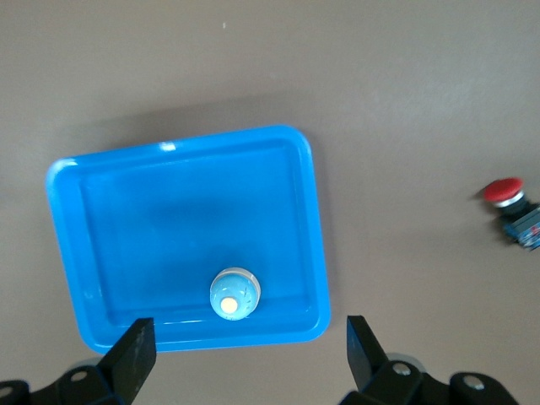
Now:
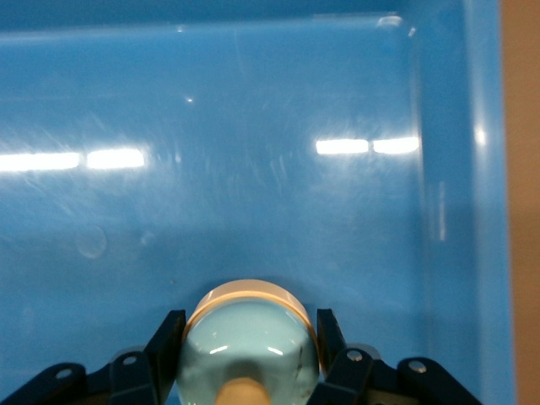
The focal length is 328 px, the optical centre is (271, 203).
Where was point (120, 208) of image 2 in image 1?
[179, 232]
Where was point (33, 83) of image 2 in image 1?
[140, 185]
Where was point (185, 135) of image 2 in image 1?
[200, 202]
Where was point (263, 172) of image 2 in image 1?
[232, 214]
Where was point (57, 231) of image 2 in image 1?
[156, 242]
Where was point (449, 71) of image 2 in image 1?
[298, 173]
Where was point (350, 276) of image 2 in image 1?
[272, 253]
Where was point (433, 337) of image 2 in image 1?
[307, 276]
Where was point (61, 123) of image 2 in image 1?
[152, 200]
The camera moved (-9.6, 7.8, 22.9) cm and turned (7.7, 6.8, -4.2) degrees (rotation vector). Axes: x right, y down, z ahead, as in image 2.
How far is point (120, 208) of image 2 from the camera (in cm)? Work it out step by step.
In image 1: (179, 232)
Lens distortion: small
Corrected for the turn = (179, 232) rotated by (-7.7, -6.8, 4.2) degrees = (129, 271)
Shift in y = 271 − 208 = 63 px
Pixels from centre = 271 − 203 = 68 px
Depth = (focal length × move down − pixels from centre × move ahead) ÷ shift = (328 × 7.8 − 68 × 22.9) ÷ 63 = (2558.4 − 1557.2) ÷ 63 = 1001.2 ÷ 63 = 15.9 cm
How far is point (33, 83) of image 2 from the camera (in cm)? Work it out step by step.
In image 1: (140, 185)
Lens distortion: small
Corrected for the turn = (140, 185) rotated by (-7.7, -6.8, 4.2) degrees = (93, 218)
Shift in y = 218 − 83 = 135 px
Pixels from centre = 218 − 203 = 15 px
Depth = (focal length × move down − pixels from centre × move ahead) ÷ shift = (328 × 7.8 − 15 × 22.9) ÷ 135 = (2558.4 − 343.5) ÷ 135 = 2214.9 ÷ 135 = 16.4 cm
